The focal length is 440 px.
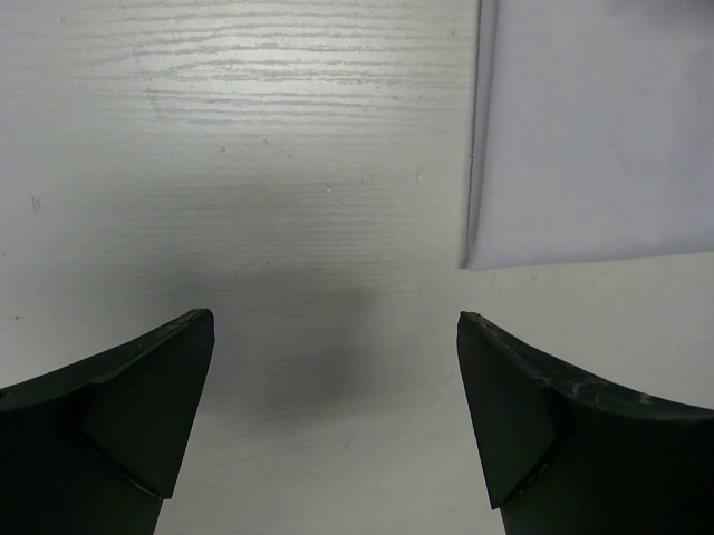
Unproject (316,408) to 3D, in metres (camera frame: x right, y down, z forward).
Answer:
(-0.017, 0.073, 0.235)

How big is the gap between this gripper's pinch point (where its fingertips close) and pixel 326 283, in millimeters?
67

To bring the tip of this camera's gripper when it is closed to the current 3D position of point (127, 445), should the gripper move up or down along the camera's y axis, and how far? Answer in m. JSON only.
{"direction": "down", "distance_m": 0.021}

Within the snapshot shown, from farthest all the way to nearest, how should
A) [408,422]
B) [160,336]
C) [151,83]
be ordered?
1. [408,422]
2. [151,83]
3. [160,336]

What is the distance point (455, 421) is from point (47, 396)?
225mm

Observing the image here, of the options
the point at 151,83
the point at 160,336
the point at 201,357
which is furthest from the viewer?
the point at 151,83

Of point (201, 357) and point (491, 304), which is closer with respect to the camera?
point (201, 357)

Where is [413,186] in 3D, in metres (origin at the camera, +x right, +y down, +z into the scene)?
(0.031, -0.041, 0.211)

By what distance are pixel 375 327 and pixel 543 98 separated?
140 mm

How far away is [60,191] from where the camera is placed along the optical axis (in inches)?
7.09

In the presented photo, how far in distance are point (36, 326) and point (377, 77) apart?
0.617 feet

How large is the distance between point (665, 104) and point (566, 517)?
0.771ft

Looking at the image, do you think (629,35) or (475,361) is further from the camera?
(629,35)

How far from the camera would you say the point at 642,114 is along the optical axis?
8.83 inches

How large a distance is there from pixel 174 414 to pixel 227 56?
0.462ft

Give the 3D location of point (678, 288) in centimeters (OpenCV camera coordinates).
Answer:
(20.1, 1.0, 26.3)

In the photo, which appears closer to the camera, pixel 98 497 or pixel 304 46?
pixel 98 497

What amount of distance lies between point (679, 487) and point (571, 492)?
0.02 m

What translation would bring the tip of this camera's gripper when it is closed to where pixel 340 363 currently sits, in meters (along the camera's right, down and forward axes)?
(0.001, 0.032, 0.081)

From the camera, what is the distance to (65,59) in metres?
0.17

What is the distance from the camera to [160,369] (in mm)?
110

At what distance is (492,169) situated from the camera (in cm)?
21.6

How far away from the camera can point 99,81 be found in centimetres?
17.2

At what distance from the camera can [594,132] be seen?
222 mm

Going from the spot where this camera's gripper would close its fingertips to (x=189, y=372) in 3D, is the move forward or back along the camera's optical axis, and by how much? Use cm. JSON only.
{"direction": "back", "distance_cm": 2.1}

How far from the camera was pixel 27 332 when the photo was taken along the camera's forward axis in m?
0.19

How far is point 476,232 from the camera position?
0.22 metres
